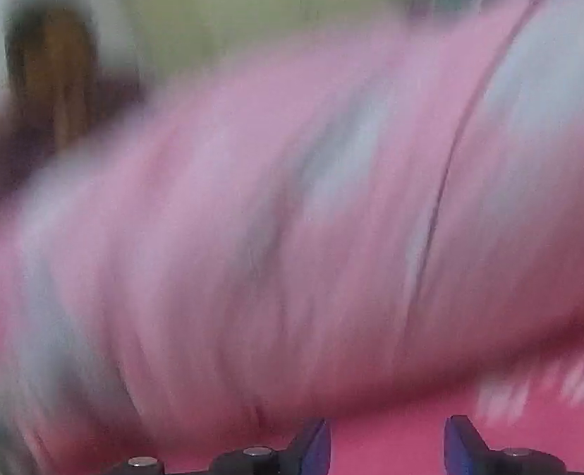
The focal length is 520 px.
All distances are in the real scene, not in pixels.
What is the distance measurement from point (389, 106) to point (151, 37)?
1865 millimetres

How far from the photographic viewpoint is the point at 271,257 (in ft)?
1.118

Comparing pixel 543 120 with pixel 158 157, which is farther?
pixel 158 157

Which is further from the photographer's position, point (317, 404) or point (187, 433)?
point (187, 433)

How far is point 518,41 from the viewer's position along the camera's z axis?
31.4 cm

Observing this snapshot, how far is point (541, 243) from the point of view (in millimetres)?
286

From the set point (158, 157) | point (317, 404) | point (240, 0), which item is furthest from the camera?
point (240, 0)

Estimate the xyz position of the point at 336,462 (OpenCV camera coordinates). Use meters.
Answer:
(0.027, 0.152, 0.336)

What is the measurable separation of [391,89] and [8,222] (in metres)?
0.399

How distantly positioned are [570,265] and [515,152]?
0.257ft

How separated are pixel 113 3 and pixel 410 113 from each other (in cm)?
205.7

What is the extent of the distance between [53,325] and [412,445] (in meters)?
0.303

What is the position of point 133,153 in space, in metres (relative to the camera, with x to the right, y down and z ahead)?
(-0.139, -0.074, 0.442)

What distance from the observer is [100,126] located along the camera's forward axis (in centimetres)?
90.3

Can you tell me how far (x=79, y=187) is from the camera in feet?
1.482

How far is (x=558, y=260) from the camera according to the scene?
28.9 centimetres

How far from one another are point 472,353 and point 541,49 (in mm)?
209

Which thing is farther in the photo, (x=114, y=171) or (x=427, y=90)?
(x=114, y=171)

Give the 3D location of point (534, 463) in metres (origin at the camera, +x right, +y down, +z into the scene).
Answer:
(0.044, 0.041, 0.083)

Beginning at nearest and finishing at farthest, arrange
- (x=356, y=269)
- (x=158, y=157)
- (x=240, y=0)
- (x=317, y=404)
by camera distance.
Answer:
(x=356, y=269) → (x=317, y=404) → (x=158, y=157) → (x=240, y=0)

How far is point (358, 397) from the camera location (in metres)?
0.360

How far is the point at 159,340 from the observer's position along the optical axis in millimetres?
369

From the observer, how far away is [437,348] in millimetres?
326
